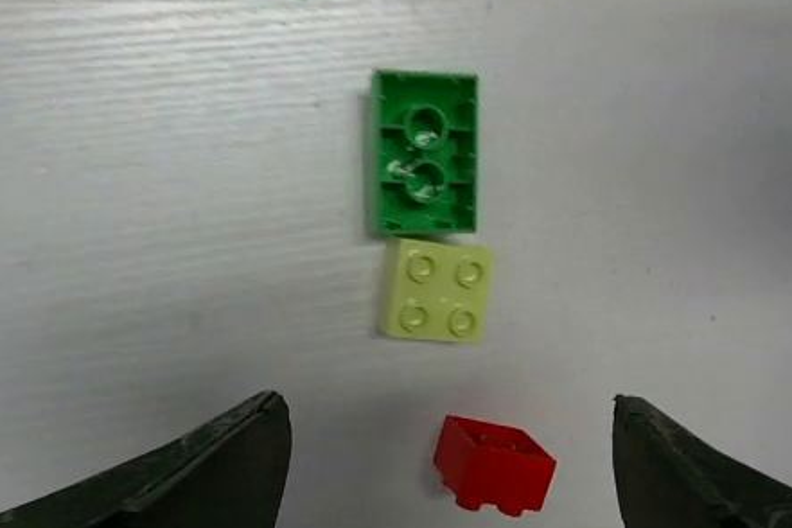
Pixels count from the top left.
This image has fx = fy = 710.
> To put the red lego at (492,464) at the dark green lego at (424,114), which way in the frame must it move? Answer with up or down.
Up.
> On the screen, to get to the red lego at (492,464), which vertical direction does the pale yellow-green lego at (437,284) need to take?
Down.
> Say right or left: where are the gripper jaws relative to the red lego at (492,464) in the photo?
Left.
> Does the dark green lego at (424,114) lie to the left of the gripper? Yes or no?
Yes.
